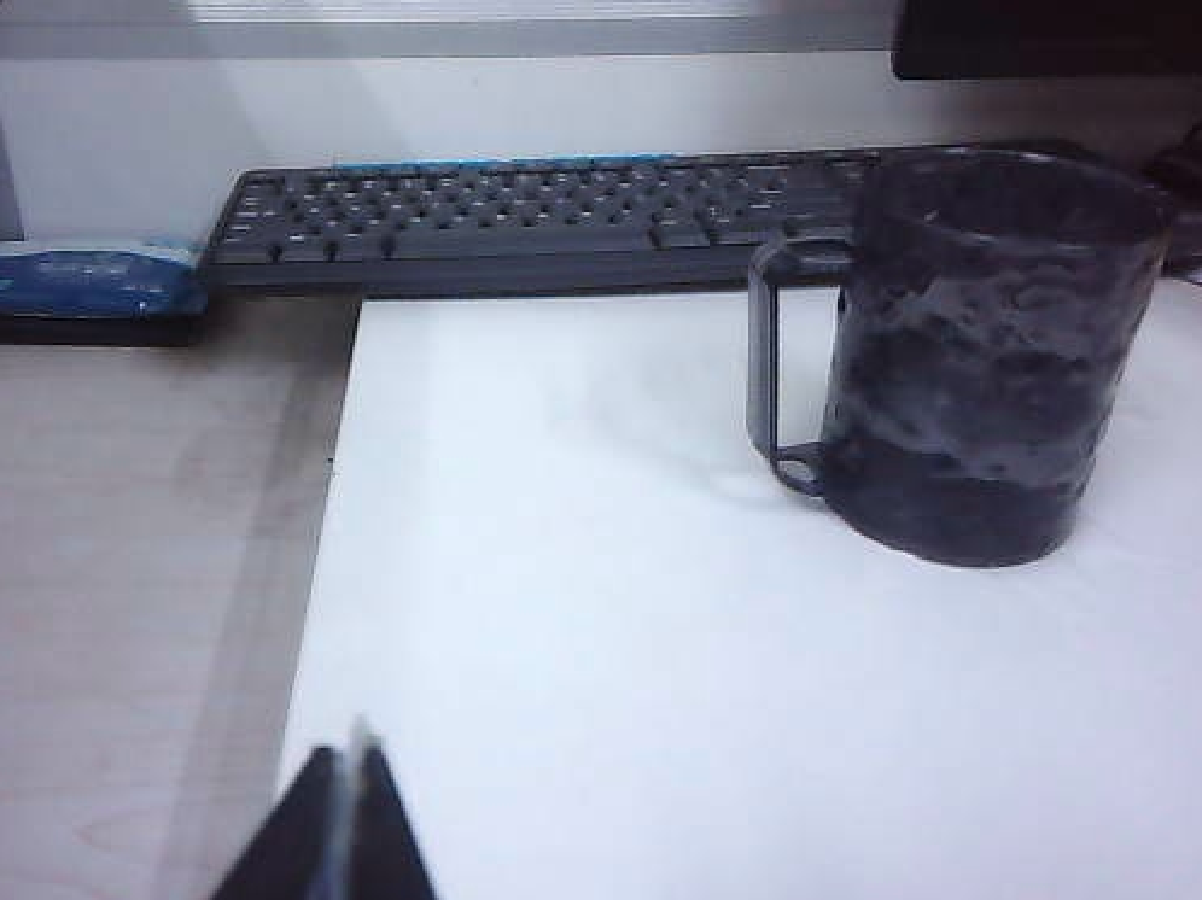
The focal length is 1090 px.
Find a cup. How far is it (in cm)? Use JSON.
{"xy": [995, 269], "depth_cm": 26.8}
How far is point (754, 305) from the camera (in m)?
0.30
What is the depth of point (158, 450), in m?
0.47
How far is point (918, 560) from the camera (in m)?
0.31
